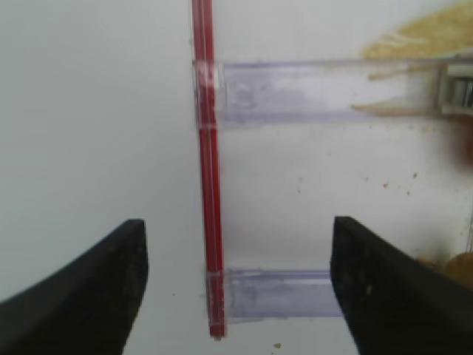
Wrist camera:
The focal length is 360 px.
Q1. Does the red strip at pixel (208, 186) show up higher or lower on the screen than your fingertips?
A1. higher

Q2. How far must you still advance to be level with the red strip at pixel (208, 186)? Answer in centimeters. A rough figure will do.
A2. 10

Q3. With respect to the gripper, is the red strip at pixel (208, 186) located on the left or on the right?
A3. left

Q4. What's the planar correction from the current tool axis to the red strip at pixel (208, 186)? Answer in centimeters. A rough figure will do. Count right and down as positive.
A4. (-2, 3)

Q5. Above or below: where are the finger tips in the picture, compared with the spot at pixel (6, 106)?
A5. below

